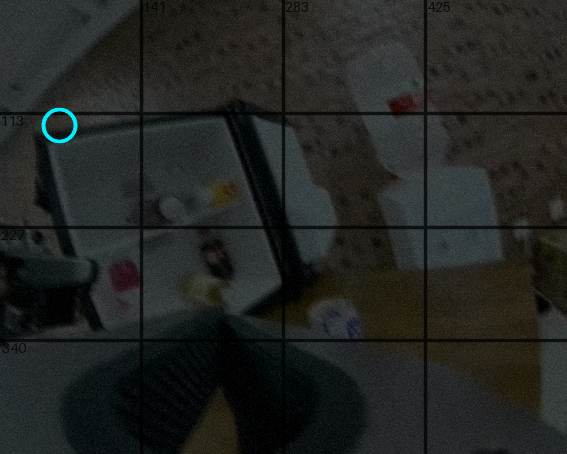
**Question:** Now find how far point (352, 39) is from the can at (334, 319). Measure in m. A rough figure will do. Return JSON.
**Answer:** {"value_m": 1.32}

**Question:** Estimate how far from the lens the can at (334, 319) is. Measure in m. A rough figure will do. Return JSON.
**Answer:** {"value_m": 0.28}

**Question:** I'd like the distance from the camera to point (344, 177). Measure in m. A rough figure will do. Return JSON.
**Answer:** {"value_m": 1.26}

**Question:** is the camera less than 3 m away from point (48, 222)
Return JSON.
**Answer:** {"value": true}

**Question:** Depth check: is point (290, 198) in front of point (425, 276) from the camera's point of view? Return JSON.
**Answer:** {"value": false}

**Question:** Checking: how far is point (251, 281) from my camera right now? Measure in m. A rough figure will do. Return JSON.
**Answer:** {"value_m": 0.68}

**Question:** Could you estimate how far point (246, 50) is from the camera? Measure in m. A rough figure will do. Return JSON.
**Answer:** {"value_m": 1.16}

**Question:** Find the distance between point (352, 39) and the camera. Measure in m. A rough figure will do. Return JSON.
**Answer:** {"value_m": 1.07}

